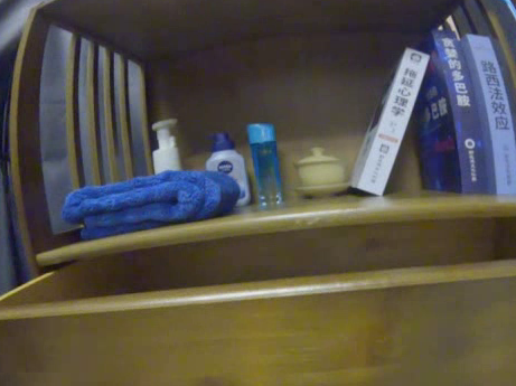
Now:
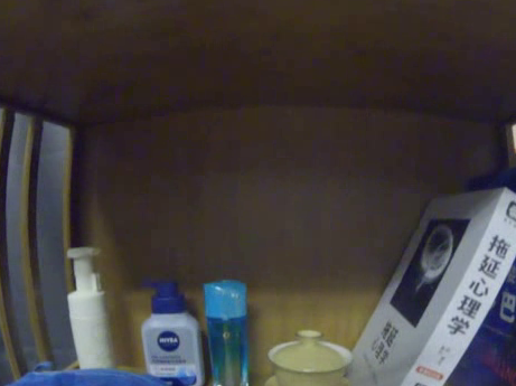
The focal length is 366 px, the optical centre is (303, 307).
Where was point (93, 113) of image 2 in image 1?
[154, 54]
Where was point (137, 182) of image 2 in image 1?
[193, 90]
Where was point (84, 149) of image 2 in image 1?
[152, 76]
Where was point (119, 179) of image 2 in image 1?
[179, 90]
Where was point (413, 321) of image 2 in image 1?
[376, 124]
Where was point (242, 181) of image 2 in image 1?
[263, 80]
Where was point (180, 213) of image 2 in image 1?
[225, 103]
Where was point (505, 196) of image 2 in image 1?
[408, 51]
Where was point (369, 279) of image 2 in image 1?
[355, 127]
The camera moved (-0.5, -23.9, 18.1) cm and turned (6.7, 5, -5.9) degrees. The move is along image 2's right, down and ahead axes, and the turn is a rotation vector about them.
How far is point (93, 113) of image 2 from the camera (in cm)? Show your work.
Same point in image 1: (154, 54)
Lens distortion: too large to triangulate
Estimated depth ≈ 32.1 cm
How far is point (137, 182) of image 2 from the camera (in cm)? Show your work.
Same point in image 1: (193, 90)
Lens distortion: too large to triangulate
Estimated depth ≈ 38.9 cm
